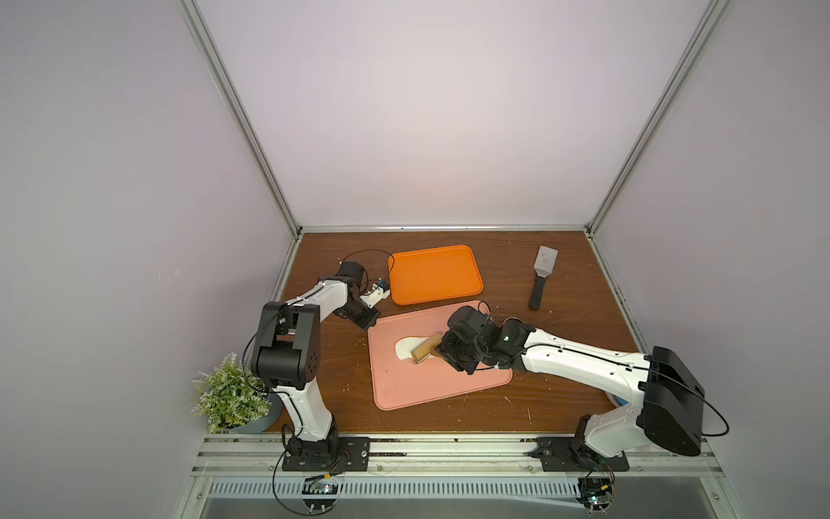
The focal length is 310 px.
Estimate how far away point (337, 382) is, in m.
0.867
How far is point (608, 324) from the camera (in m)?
0.984
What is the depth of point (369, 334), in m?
0.945
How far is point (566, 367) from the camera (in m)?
0.503
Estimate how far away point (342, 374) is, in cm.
88.2
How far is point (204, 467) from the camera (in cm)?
74.3
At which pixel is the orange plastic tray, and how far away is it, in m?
(437, 274), 1.129 m
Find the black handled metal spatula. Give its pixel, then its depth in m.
(544, 263), 1.124 m
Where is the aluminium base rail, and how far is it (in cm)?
(389, 456), 75.9 cm
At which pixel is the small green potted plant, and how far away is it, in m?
(233, 397), 0.669 m
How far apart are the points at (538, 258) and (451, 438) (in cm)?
66.2
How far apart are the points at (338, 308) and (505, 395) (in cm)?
50.3
